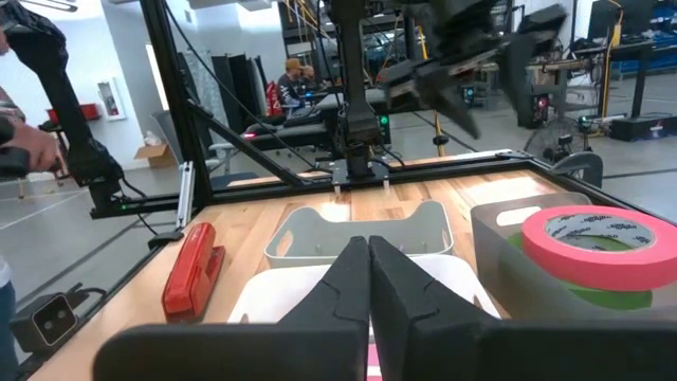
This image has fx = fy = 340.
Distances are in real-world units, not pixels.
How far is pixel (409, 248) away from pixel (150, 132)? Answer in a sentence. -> The estimated distance from pixel (150, 132) to pixel (409, 248) is 5220 millimetres.
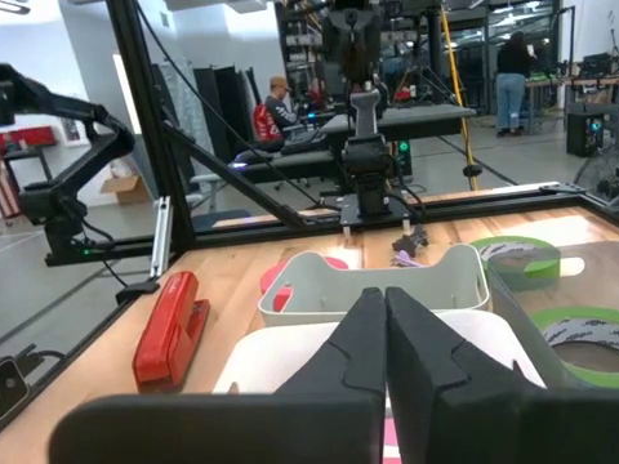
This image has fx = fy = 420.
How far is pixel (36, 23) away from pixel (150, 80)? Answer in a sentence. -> The estimated distance from pixel (150, 80) to pixel (36, 23) is 4823 millimetres.
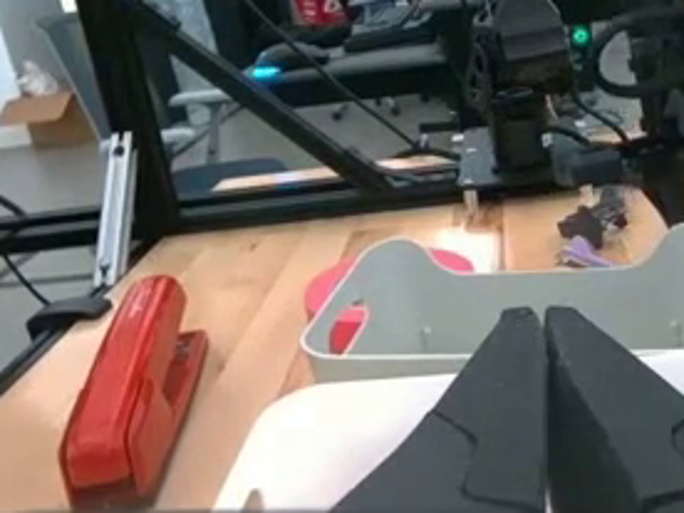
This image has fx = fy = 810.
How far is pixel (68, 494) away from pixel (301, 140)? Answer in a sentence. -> The estimated distance from pixel (301, 140) to pixel (68, 494) is 426 millimetres.
